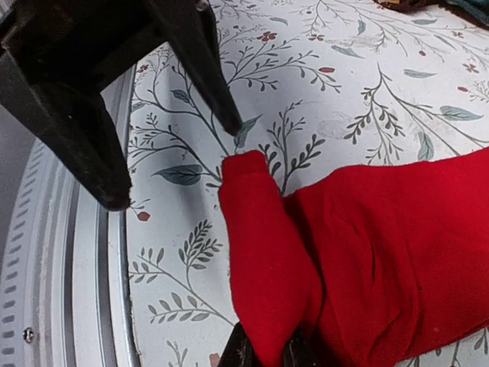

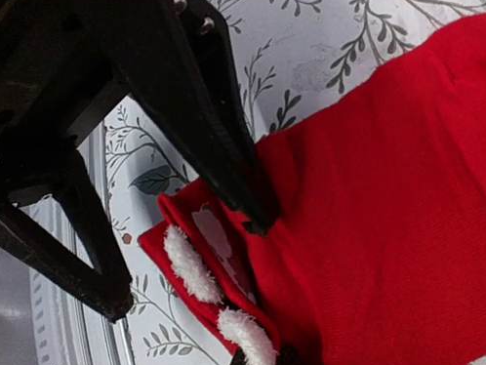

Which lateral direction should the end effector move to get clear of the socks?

left

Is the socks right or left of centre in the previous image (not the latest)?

right

